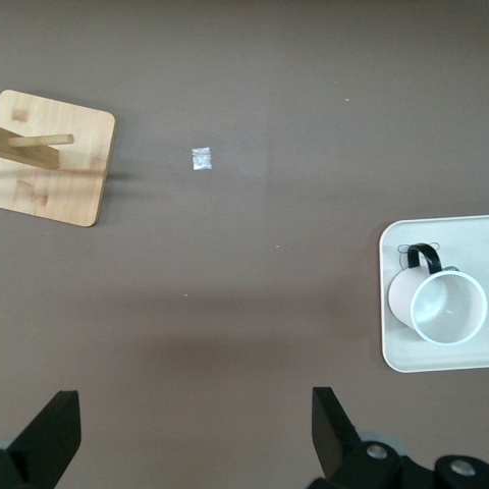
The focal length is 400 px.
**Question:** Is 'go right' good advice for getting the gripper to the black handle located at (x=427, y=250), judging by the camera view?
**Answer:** Yes

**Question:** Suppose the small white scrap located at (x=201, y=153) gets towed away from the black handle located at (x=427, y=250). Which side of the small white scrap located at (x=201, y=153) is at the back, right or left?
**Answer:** Right

